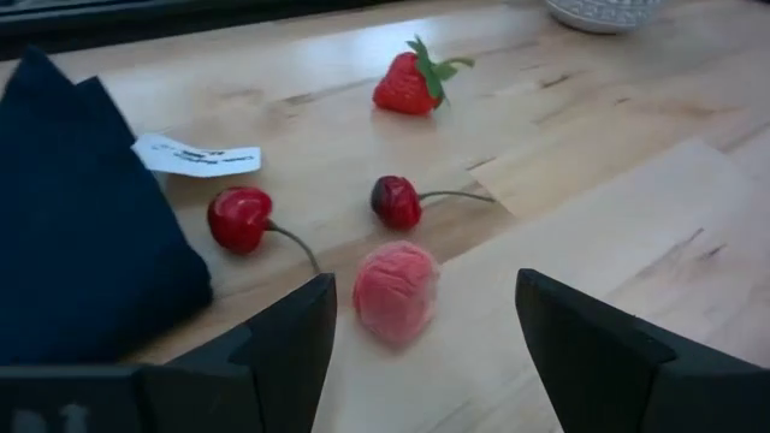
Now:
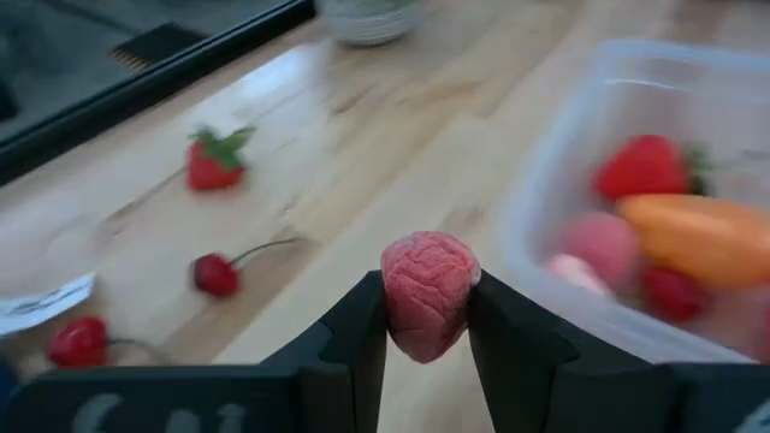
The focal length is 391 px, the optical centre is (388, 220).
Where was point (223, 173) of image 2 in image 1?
[428, 97]
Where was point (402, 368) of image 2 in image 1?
hidden
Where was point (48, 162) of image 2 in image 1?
[233, 27]
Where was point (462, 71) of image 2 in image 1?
[695, 92]
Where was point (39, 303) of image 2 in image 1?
[203, 157]
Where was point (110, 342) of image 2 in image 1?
[269, 227]
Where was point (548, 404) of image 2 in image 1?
on the gripper
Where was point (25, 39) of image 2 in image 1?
out of view
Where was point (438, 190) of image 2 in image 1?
[663, 212]
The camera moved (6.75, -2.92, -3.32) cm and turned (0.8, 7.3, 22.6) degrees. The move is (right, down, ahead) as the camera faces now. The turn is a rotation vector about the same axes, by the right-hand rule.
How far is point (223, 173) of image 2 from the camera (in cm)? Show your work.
In image 1: (428, 97)
Lens distortion: small
With the camera's turn undone = (428, 97) rotated by (-0.8, -7.3, -22.6) degrees = (330, 106)
Disparity in x = 330 - 223 = 107 px
Pixels from centre = 330 - 388 = -58 px
Depth = (focal length * move right - pixels from centre * move ahead) / disparity = (391 * 6.75 - (-58) * (-3.32)) / 107 = (2639.25 - 192.56) / 107 = 2446.69 / 107 = 22.9 cm
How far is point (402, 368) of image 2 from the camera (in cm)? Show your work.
In image 1: hidden, so can't triangulate
Depth by eye ≈ 16.4 cm
